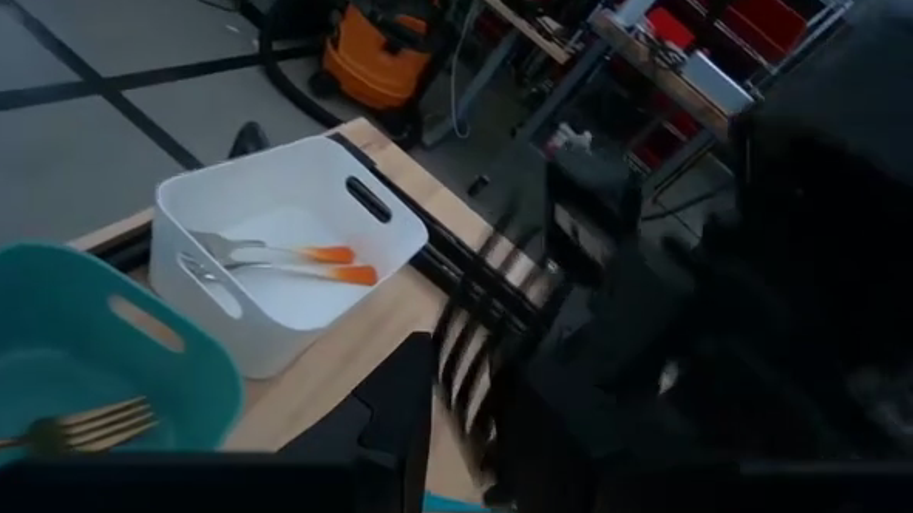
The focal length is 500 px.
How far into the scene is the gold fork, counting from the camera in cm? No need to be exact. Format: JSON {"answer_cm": 28}
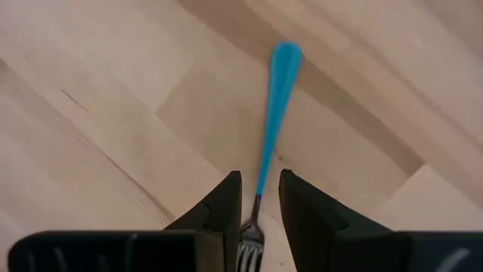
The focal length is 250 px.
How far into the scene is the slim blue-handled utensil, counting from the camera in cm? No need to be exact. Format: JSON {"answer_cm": 15}
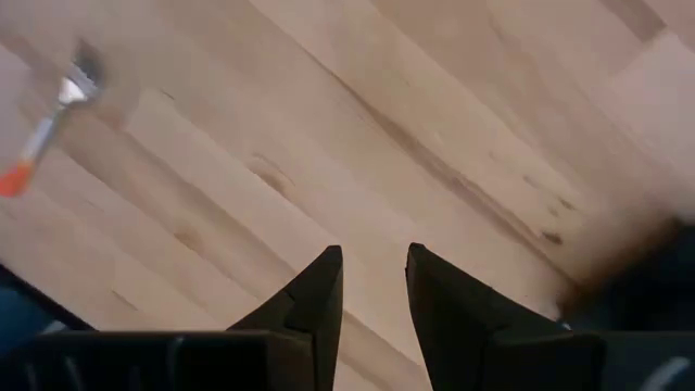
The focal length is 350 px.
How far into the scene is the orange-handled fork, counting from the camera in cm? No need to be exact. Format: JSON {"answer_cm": 25}
